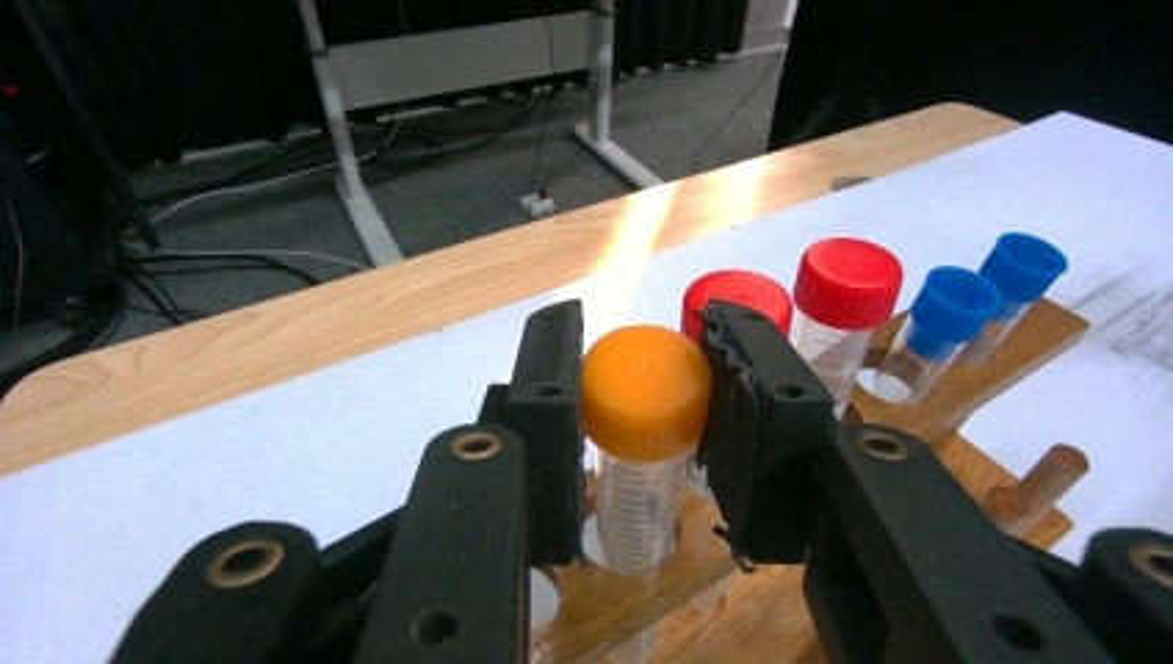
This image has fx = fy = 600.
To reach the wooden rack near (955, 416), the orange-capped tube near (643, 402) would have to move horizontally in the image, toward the right.
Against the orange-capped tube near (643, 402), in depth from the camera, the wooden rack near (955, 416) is farther.
